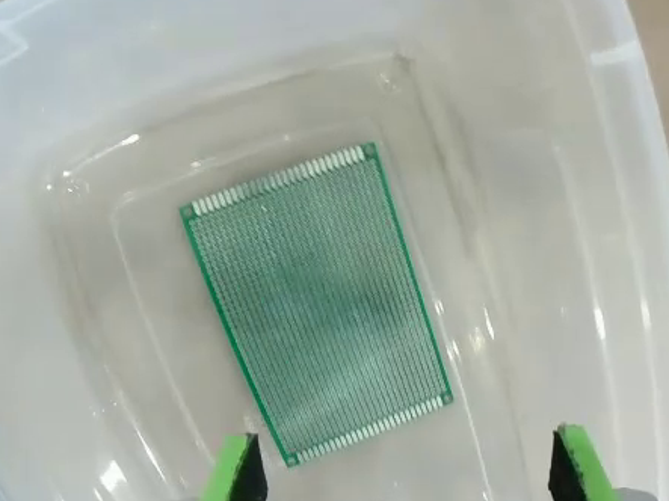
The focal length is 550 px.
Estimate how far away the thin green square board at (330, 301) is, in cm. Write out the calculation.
Real size ≈ 8.0 cm
Opposite edges: (228, 338), (414, 271)
Size in pixels = √((414 − 228)² + (338 − 271)²) = 198 px
Depth = focal length × real size / size in pixels = 550 × 8.0 / 198 = 22.2 cm
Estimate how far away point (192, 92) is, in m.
0.186
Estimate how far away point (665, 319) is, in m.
0.152
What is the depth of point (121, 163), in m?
0.184
